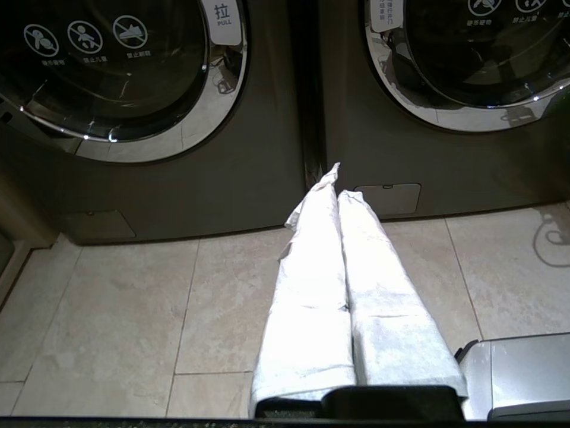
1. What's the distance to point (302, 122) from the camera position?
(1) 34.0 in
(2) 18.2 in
1
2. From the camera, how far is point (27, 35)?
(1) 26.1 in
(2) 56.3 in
1
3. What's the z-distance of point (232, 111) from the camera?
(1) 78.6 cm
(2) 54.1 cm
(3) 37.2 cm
1
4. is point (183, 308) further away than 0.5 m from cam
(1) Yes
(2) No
1
